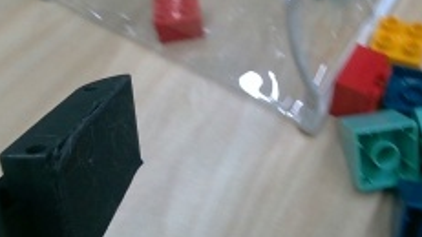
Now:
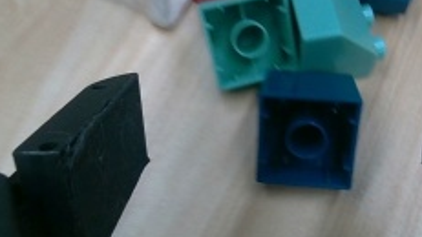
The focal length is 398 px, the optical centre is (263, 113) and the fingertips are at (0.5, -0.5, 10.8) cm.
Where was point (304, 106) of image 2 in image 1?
out of view
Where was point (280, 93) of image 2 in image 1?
[420, 204]
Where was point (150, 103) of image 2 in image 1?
[302, 193]
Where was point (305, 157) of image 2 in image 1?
out of view
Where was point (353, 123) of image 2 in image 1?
out of view
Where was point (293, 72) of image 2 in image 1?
[415, 181]
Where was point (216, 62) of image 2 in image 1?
[359, 169]
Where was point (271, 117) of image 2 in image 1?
[411, 221]
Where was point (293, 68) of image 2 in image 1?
[414, 178]
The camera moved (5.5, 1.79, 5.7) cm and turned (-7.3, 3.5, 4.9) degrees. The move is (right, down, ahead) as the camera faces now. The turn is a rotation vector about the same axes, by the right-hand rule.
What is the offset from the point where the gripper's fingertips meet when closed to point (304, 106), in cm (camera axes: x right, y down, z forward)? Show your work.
Same point in image 1: out of view, so can't triangulate
Depth by eye ≈ 12.7 cm
Right of the camera = (x - centre x) * depth / focal length = (304 - 263) * 12.7 / 398 = 1.3 cm
Down from the camera = (y - centre y) * depth / focal length = (106 - 113) * 12.7 / 398 = -0.2 cm
Offset = (right, down, depth) - fingertips = (1.3, -0.2, 12.7) - (0.5, -0.5, 10.8) = (0.8, 0.3, 1.9) cm
Between the fingers? no
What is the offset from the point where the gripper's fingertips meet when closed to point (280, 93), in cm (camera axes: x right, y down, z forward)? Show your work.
Same point in image 1: (420, 204)
Lens distortion: small
Without the rotation = (420, 204) rotated by (7.3, -3.5, -4.9) degrees = (395, 138)
Shift in x = 395 - 280 = 115 px
Pixels from centre = 395 - 263 = 132 px
Depth = (focal length * move right - pixels from centre * move ahead) / shift = (398 * 5.5 - 132 * 5.7) / 115 = (2189 - 752.4) / 115 = 1436.6 / 115 = 12.5 cm
Right of the camera = (x - centre x) * depth / focal length = (280 - 263) * 12.5 / 398 = 0.5 cm
Down from the camera = (y - centre y) * depth / focal length = (93 - 113) * 12.5 / 398 = -0.6 cm
Offset = (right, down, depth) - fingertips = (0.5, -0.6, 12.5) - (0.5, -0.5, 10.8) = (0.0, -0.1, 1.7) cm
Between the fingers? no
